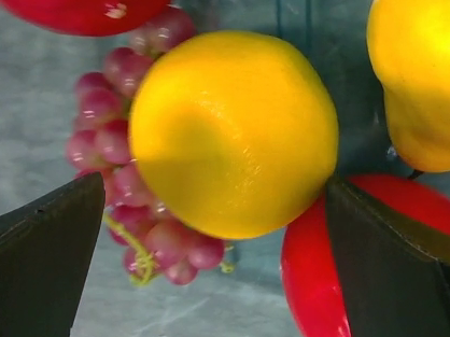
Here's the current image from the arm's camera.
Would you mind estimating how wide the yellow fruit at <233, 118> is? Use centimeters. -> 7.2 cm
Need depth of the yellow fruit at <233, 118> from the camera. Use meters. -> 0.127 m
